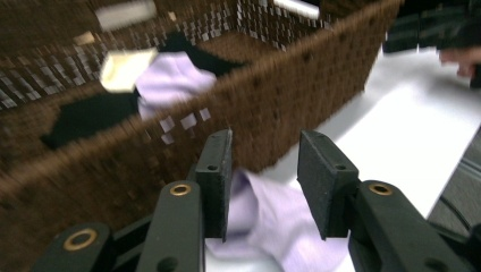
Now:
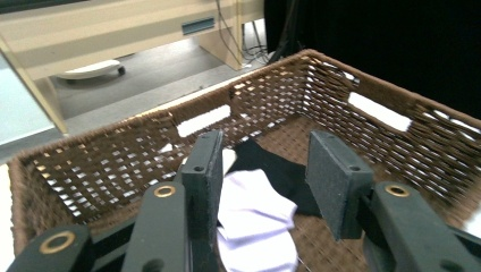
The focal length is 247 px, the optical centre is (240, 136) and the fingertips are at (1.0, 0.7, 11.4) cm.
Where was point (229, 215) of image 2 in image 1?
[153, 92]
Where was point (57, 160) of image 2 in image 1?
out of view
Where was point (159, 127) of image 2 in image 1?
[74, 10]
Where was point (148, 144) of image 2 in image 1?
[62, 28]
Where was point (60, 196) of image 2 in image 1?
out of view
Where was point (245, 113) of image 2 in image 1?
[173, 12]
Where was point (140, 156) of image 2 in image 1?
[55, 42]
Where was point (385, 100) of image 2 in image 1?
out of view
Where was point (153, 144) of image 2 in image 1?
[70, 29]
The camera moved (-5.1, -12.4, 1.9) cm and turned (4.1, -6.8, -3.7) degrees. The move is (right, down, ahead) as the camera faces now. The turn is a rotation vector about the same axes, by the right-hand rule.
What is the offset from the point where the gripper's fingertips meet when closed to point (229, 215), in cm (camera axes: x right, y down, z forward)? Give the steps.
In image 1: (153, 92)
Lens distortion: small
With the camera's turn undone = (153, 92) rotated by (-4.1, 6.8, 3.7) degrees = (188, 107)
Parallax in y = 107 - 215 = -108 px
Pixels from centre = 107 - 136 = -29 px
Depth = (focal length · move down - pixels from centre · move ahead) / parallax = (247 · (-12.4) - (-29) · 1.9) / (-108) = (-3062.8 - (-55.1)) / (-108) = -3007.7 / (-108) = 27.8 cm
Right of the camera = (x - centre x) · depth / focal length = (229 - 240) · 27.8 / 247 = -1.2 cm
Down from the camera = (y - centre y) · depth / focal length = (215 - 136) · 27.8 / 247 = 8.9 cm
Offset = (right, down, depth) - fingertips = (-1.2, 8.9, 27.8) - (1.0, 0.7, 11.4) = (-2.2, 8.2, 16.4) cm
Would closing now pinch that exact spot? no
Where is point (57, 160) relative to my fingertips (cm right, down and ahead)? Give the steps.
In image 1: out of view, so can't triangulate
Estimated depth ≈ 24.0 cm
Right of the camera ≈ -18.0 cm
Down from the camera ≈ 2.4 cm
Offset = (right, down, depth) - fingertips = (-18.0, 2.4, 24.0) - (1.0, 0.7, 11.4) = (-19.0, 1.7, 12.6) cm
Would closing now pinch that exact spot? no
